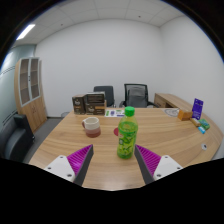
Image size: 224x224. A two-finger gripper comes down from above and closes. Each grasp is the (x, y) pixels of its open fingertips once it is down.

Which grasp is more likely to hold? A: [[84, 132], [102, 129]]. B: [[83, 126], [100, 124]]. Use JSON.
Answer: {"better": "B", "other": "misses"}

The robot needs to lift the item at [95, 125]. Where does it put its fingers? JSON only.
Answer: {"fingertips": [[83, 126], [100, 124]]}

